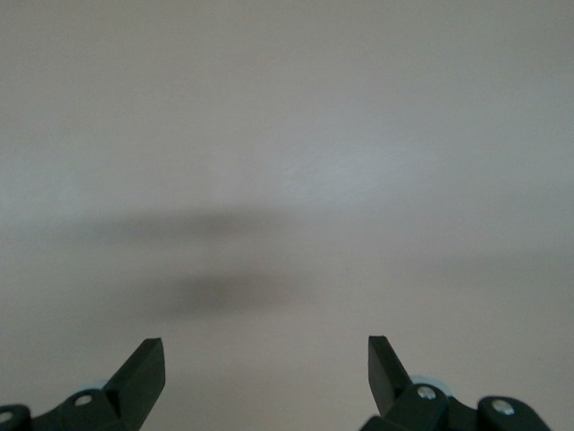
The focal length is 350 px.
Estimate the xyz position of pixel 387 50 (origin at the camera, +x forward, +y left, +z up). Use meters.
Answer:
(0.373, -0.106, 0.180)

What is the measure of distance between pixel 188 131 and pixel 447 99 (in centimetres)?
28.5

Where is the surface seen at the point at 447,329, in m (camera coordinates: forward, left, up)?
(0.395, -0.181, -0.128)

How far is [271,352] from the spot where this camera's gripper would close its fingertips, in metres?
0.25

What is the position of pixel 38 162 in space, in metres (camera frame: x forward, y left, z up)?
(0.379, 0.277, 0.060)

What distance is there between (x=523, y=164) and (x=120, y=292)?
0.47 meters

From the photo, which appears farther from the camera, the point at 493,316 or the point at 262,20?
the point at 493,316

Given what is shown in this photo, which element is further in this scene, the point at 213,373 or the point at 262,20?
the point at 213,373

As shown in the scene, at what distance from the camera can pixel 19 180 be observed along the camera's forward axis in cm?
38.0

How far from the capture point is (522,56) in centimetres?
37.4

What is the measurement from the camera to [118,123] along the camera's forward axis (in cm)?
37.6

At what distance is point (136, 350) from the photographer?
0.447 feet

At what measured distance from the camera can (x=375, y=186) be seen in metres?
0.38

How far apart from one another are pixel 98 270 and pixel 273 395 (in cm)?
24.5

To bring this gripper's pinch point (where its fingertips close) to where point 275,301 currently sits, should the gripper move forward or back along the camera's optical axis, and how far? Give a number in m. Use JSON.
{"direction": "forward", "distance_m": 0.229}

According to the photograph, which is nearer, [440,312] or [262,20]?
[262,20]

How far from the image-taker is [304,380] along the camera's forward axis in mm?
399

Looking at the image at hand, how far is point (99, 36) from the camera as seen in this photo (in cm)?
37.0

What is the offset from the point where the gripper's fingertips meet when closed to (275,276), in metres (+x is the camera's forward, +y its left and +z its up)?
(0.227, 0.004, -0.007)

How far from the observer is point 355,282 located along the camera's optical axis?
15.40 inches

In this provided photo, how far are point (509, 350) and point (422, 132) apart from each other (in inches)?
10.65

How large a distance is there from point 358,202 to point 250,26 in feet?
0.73

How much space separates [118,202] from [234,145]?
0.14 meters

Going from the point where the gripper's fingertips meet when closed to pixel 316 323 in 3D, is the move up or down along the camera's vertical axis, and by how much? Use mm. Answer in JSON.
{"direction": "down", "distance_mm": 62}

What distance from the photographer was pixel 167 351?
0.40 meters
